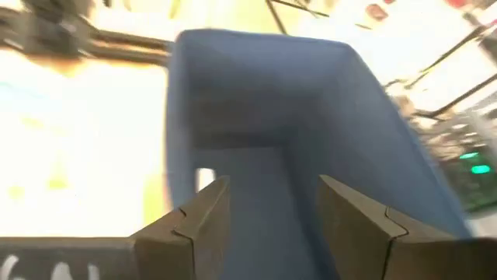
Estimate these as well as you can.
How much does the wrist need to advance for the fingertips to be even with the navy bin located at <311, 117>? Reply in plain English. That'd be 36.6 centimetres.
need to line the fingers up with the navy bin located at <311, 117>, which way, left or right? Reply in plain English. The answer is right.
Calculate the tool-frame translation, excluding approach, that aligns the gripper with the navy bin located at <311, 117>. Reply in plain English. You'd move 10.4 centimetres right and 6.7 centimetres down.
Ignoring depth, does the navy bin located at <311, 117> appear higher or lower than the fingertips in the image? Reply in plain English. The navy bin located at <311, 117> is higher in the image.
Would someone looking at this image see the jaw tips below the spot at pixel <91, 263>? No.
